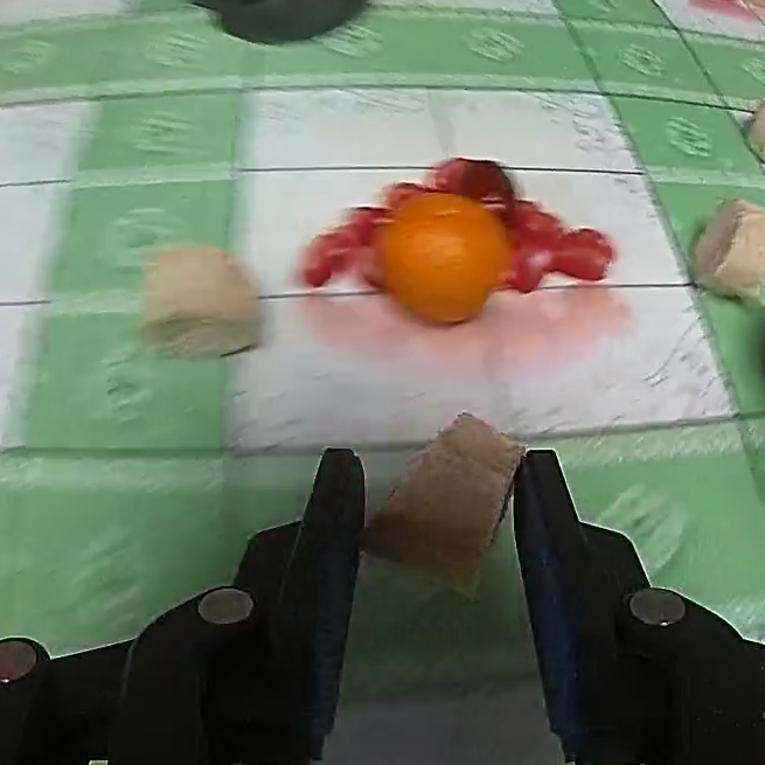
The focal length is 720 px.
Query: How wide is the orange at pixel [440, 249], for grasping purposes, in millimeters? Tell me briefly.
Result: 32 mm
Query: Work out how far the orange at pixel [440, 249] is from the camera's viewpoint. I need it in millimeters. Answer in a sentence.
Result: I'd say 177 mm.
